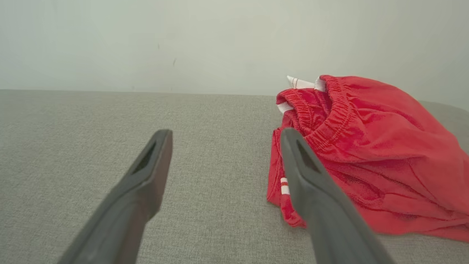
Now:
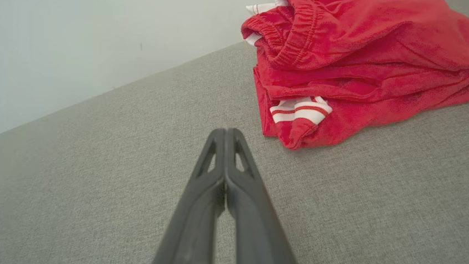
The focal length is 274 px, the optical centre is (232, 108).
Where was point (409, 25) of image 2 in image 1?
[424, 159]
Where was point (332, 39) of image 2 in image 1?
[356, 143]
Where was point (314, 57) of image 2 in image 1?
[335, 151]
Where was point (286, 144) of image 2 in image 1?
[286, 218]
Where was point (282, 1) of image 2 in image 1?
[320, 87]
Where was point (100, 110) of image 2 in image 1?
[120, 110]
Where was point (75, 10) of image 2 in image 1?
[130, 9]
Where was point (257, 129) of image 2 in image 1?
[261, 190]
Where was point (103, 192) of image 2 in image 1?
[103, 194]
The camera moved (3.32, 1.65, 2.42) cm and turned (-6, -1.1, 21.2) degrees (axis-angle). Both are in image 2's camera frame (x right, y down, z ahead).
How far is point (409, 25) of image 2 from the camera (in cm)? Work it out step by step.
Match in image 1: (424, 159)
Lens distortion: small
Without the rotation = (424, 159) rotated by (6, 1.1, -21.2) degrees = (432, 57)
Parallax in y = 57 - 25 = 32 px
Pixels from centre = 57 - 108 = -51 px
Depth = (focal length * move down - pixels from centre * move ahead) / parallax = (274 * 1.65 - (-51) * 2.42) / 32 = (452.1 - (-123.42)) / 32 = 575.52 / 32 = 18.0 cm
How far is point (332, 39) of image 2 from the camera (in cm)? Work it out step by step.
Match in image 1: (356, 143)
Lens distortion: small
Without the rotation = (356, 143) rotated by (6, 1.1, -21.2) degrees = (361, 66)
Parallax in x = 361 - 332 = 29 px
Pixels from centre = 361 - 232 = 129 px
Depth = (focal length * move right - pixels from centre * move ahead) / parallax = (274 * 3.32 - 129 * 2.42) / 29 = (909.68 - 312.18) / 29 = 597.5 / 29 = 20.6 cm
